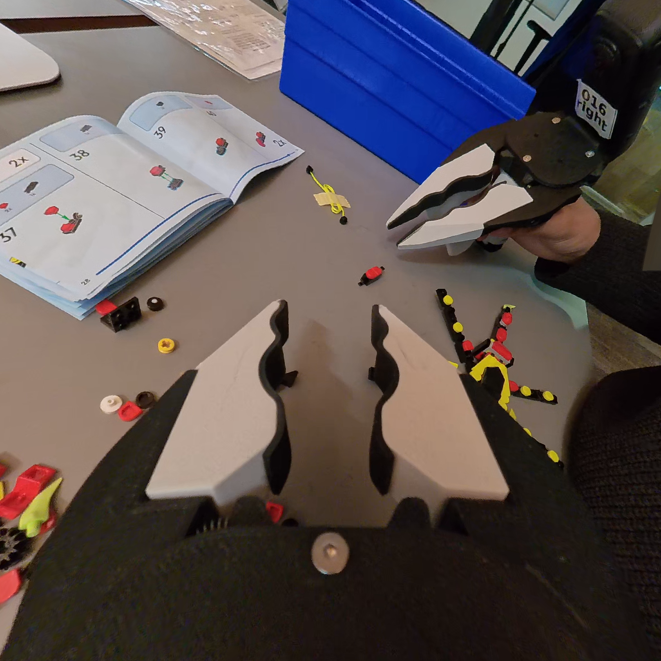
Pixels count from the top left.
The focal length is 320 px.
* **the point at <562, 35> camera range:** 180.8 cm
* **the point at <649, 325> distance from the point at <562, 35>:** 245.1 cm
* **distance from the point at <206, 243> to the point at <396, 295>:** 14.9 cm
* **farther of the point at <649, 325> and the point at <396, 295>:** the point at <649, 325>
